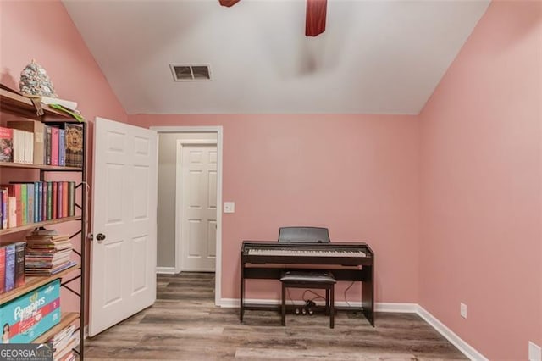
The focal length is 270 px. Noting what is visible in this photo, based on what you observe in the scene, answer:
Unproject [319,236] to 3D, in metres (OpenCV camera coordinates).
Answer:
(0.53, 0.60, 2.94)

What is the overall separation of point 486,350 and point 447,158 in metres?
1.58

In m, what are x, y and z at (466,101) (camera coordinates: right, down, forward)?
(1.69, -0.68, 2.33)

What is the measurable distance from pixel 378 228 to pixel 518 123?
5.34 ft

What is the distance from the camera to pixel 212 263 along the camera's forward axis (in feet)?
14.3

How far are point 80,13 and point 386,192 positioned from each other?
3406 mm

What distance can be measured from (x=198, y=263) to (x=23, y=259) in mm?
2955

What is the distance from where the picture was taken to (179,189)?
4301 mm

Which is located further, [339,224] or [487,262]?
[339,224]

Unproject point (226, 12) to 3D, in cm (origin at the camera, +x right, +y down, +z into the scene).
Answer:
(-37, -140, 226)

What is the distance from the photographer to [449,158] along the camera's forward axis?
254cm

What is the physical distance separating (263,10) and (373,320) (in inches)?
119

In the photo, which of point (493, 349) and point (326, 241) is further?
point (326, 241)

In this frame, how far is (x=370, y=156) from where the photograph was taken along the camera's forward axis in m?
3.10

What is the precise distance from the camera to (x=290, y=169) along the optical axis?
3.13 metres

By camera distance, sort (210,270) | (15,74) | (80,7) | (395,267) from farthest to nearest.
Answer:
(210,270), (395,267), (80,7), (15,74)

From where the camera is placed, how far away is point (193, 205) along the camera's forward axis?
4.43 meters

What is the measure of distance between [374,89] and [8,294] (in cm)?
325

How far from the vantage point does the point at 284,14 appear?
89.5 inches

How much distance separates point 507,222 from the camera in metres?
1.89

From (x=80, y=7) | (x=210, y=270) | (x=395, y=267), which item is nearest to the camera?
(x=80, y=7)

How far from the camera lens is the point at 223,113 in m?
3.15
